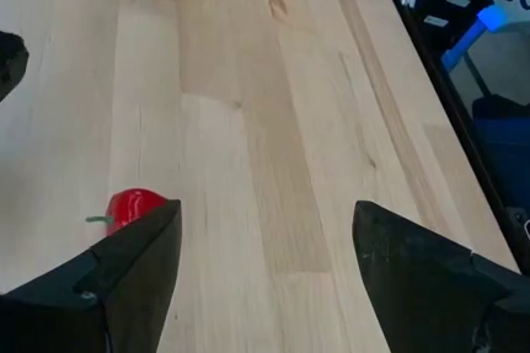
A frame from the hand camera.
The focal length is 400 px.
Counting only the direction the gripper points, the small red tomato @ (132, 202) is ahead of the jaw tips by 8 cm.
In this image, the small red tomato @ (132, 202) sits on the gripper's left.
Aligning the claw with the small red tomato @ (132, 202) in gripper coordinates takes 6 cm left and 4 cm down.
